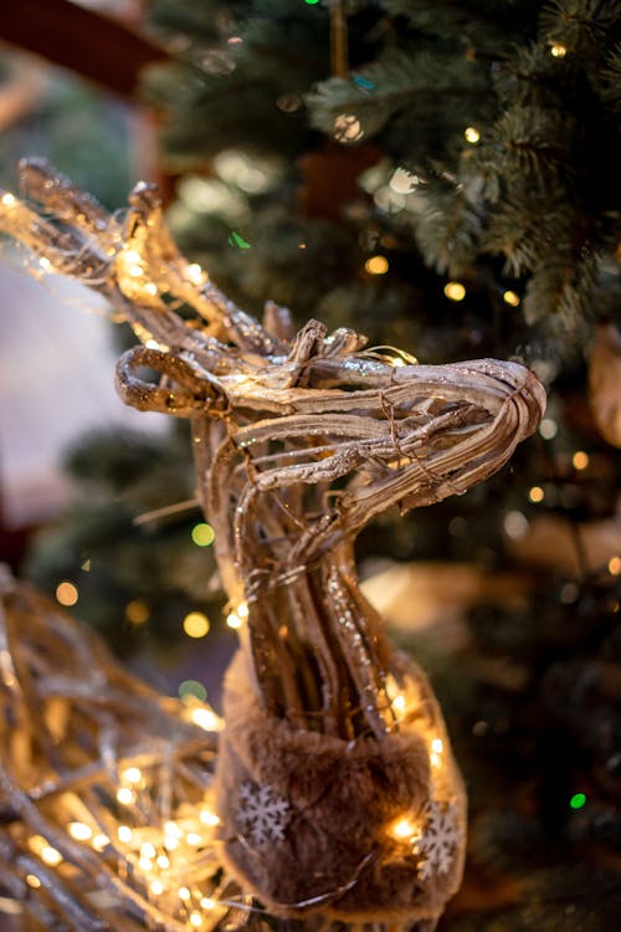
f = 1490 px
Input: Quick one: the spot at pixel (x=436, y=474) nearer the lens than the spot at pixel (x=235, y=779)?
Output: Yes.
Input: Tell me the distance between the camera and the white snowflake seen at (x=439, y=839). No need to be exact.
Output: 655 millimeters.
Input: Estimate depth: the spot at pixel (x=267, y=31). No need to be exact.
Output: 853 millimeters.
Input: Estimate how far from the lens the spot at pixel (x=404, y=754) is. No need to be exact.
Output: 648 millimeters.
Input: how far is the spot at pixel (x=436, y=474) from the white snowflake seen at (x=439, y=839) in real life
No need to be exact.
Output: 177 millimeters.
